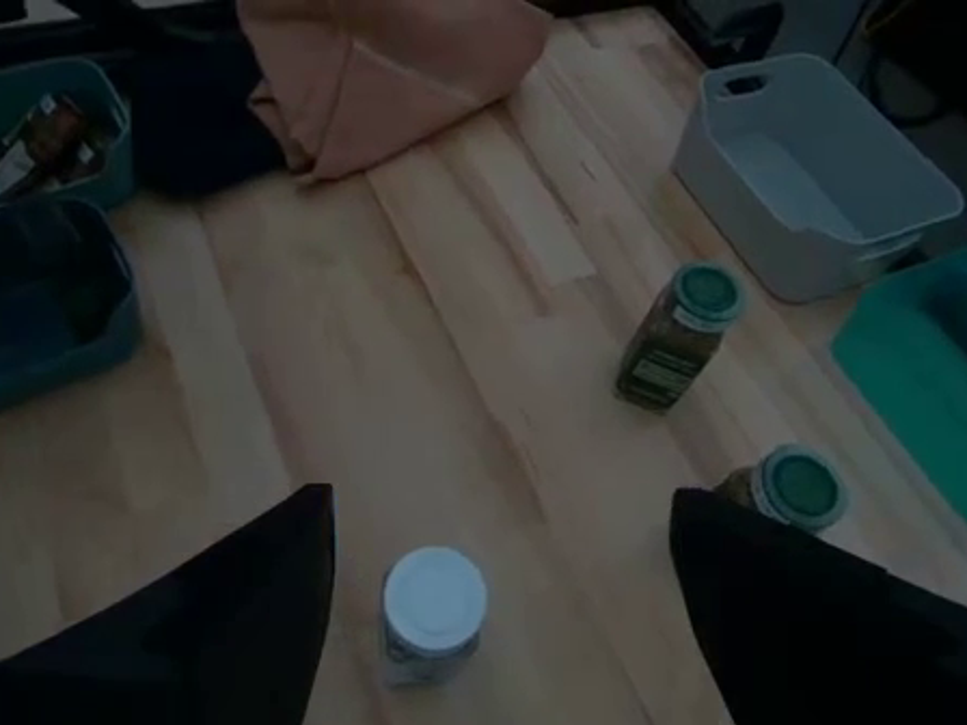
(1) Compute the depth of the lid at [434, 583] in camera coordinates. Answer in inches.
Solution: ~12.1 in
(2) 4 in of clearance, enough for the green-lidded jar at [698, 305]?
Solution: yes
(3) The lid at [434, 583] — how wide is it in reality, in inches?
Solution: ~1.7 in
